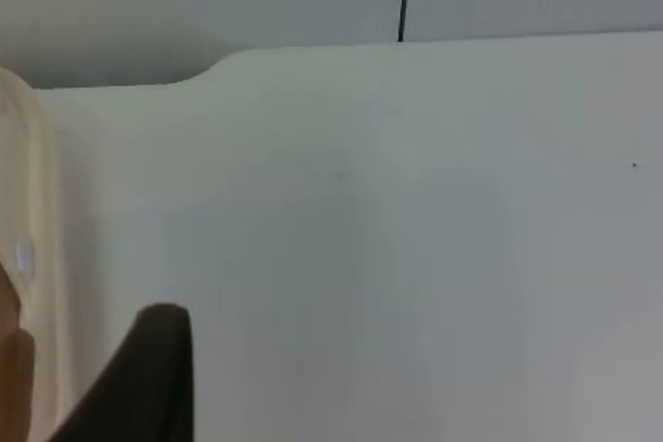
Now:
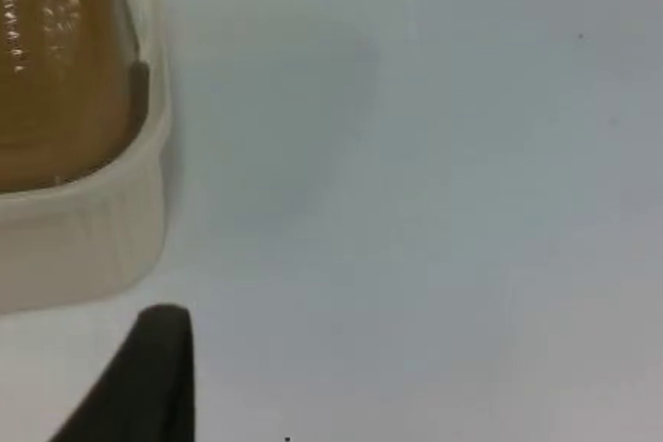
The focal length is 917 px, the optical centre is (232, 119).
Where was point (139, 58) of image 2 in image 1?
[21, 323]
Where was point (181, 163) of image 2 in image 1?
hidden
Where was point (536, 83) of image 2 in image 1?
[581, 238]
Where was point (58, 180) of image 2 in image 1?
out of view
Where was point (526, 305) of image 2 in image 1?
out of view
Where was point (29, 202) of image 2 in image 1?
out of view
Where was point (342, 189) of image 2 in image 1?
[329, 420]
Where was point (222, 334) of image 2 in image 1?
out of view
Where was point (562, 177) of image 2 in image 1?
[627, 393]
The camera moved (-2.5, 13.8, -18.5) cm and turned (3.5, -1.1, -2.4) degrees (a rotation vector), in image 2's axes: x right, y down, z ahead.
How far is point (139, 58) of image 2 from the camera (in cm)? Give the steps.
Match in image 1: (21, 323)
Lens distortion: small
Corrected for the turn = (21, 323) rotated by (-3.5, 1.1, 2.4) degrees = (27, 373)
Disparity in y = 373 - 58 = 315 px
Pixels from centre = 373 - 119 = 254 px
Depth = (focal length × move down - pixels from centre × move ahead) / disparity = (917 × 13.8 - 254 × (-18.5)) / 315 = (12654.6 - (-4699)) / 315 = 17353.6 / 315 = 55.1 cm
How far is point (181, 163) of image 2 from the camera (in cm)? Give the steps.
Match in image 1: hidden, so can't triangulate
Depth by eye ≈ 67.9 cm
